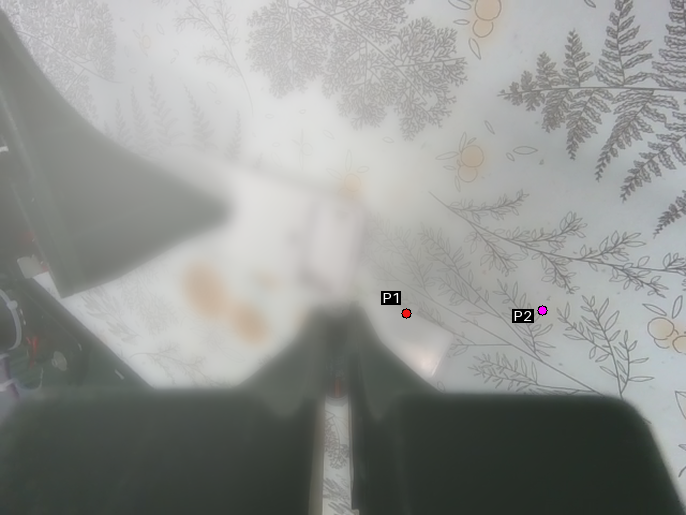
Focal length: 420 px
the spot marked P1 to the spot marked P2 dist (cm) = 6
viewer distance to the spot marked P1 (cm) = 22
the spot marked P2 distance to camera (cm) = 19
